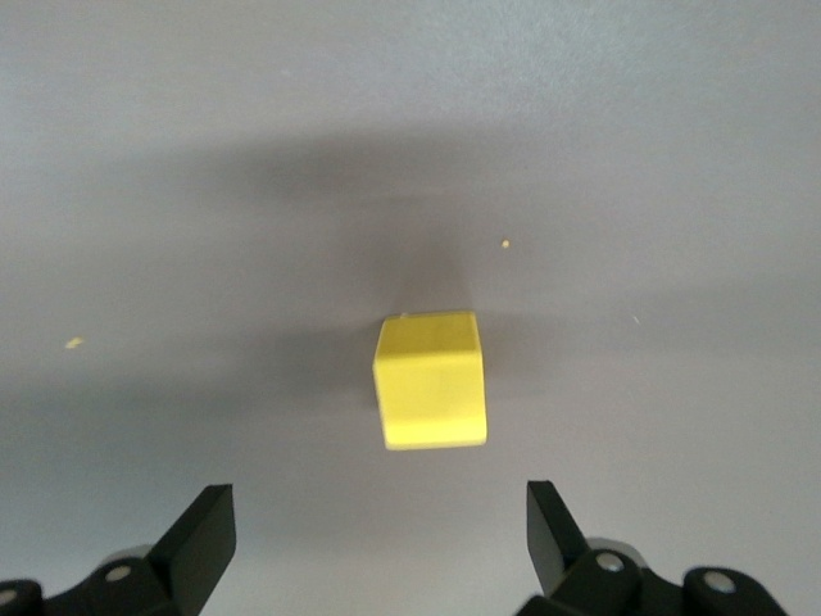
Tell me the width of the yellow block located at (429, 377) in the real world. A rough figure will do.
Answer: roughly 5 cm
